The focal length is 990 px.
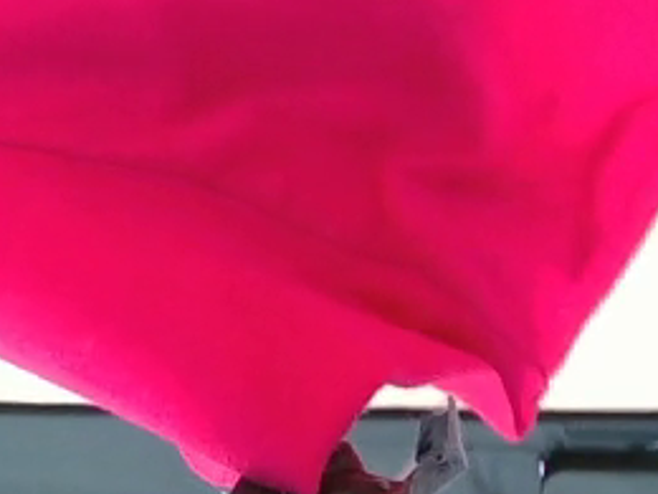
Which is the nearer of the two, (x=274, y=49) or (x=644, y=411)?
(x=274, y=49)

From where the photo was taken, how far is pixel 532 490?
0.298 meters

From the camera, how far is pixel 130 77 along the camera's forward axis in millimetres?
216

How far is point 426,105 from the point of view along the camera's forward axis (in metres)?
0.211

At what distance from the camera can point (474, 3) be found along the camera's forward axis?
20.0cm

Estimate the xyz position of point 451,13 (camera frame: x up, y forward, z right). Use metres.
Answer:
(0.046, 0.202, 0.024)

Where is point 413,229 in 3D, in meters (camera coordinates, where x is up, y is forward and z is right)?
(0.003, 0.212, 0.018)

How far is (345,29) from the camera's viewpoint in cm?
20.9

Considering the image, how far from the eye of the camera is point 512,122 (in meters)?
0.208

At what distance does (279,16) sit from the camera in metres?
0.211

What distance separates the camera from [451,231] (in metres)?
0.214

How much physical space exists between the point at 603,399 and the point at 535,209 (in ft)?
0.267

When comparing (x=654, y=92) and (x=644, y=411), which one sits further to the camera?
(x=644, y=411)

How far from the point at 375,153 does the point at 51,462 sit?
201mm

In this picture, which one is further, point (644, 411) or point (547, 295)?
point (644, 411)

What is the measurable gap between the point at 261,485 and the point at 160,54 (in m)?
0.126

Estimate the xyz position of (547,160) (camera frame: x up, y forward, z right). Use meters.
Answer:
(0.018, 0.212, 0.046)

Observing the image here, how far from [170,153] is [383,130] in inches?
1.77

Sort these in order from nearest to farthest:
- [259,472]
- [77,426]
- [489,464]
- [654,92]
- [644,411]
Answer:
[259,472], [654,92], [644,411], [489,464], [77,426]

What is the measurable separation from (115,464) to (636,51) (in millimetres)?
228

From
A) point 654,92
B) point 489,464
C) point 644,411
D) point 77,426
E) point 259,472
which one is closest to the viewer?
point 259,472

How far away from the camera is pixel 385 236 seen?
0.210 meters
